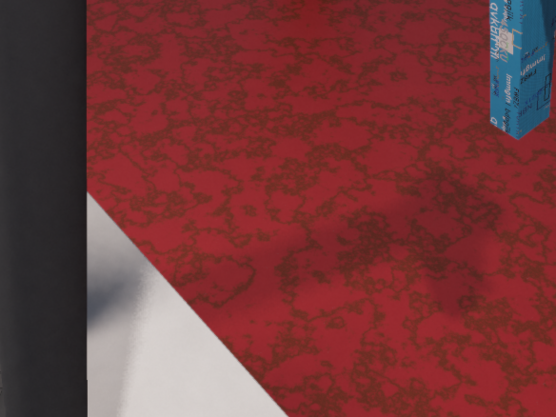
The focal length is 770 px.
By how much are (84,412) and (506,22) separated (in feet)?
1.537

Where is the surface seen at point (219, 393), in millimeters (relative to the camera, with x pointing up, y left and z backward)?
(-189, 60, -782)

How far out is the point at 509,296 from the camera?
1.676 meters

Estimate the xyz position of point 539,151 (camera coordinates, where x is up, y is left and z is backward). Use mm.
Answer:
(152, -700, -2053)

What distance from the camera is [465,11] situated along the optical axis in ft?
8.590

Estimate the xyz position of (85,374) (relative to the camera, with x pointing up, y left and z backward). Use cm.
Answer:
(-10.7, 12.4, -49.3)

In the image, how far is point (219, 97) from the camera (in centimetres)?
223.4

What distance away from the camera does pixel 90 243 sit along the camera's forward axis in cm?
94.1

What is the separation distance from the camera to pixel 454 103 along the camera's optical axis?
2218 mm

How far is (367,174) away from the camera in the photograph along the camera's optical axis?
1980mm

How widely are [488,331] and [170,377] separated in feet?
3.225

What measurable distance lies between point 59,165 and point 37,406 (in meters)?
0.179

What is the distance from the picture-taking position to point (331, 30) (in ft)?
8.266

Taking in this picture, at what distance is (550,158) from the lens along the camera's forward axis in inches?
80.03

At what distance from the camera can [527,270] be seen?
5.686ft
